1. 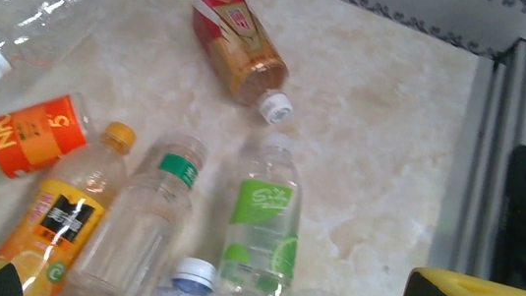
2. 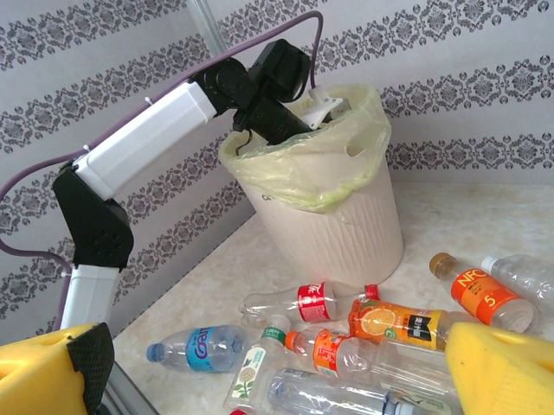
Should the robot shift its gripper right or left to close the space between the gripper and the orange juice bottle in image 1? left
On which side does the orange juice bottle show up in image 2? right
